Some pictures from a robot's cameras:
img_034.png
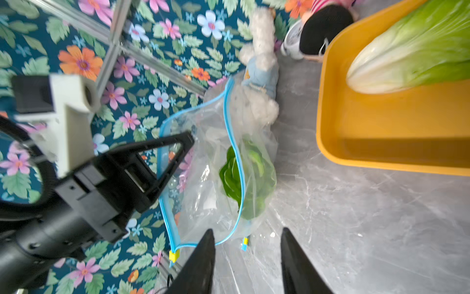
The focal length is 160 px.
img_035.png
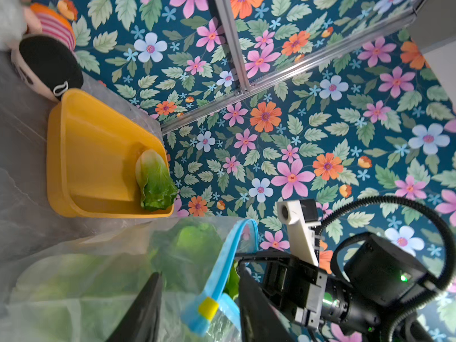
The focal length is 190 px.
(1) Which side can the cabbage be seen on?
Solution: left
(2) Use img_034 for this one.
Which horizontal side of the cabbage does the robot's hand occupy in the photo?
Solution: left
